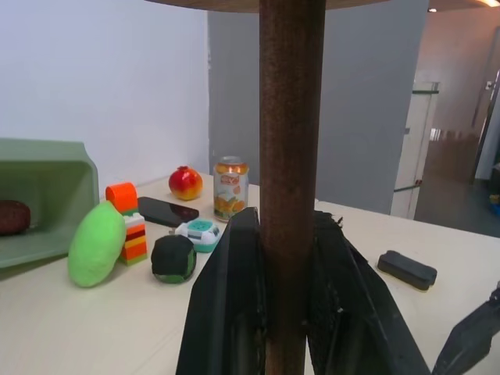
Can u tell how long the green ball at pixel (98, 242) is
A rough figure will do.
0.10 m.
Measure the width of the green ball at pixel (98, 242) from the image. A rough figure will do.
0.06 m.
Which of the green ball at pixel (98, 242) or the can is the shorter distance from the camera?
The green ball.
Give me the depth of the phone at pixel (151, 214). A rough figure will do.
0.57 m.
